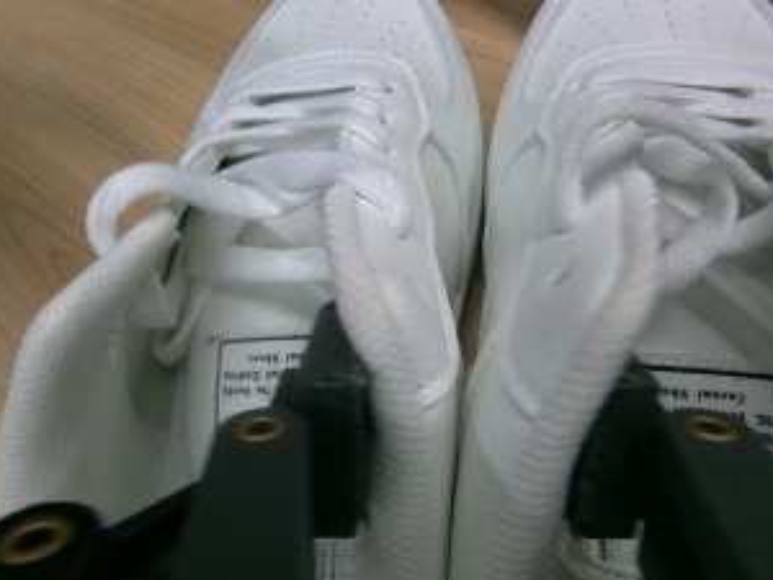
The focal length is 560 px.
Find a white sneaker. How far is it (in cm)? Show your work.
Pixel: (333, 215)
Endpoints: (73, 281), (453, 314)
Apparent size = √((453 − 73)² + (314 − 281)²) = 381 px
Real size ≈ 6.2 cm
Depth = focal length × real size / apparent size = 560 × 6.2 / 381 = 9.1 cm
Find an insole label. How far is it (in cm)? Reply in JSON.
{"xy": [743, 393], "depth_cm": 9.4}
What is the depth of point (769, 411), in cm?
9.1
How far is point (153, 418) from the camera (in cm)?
11.9
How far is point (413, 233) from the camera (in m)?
0.105
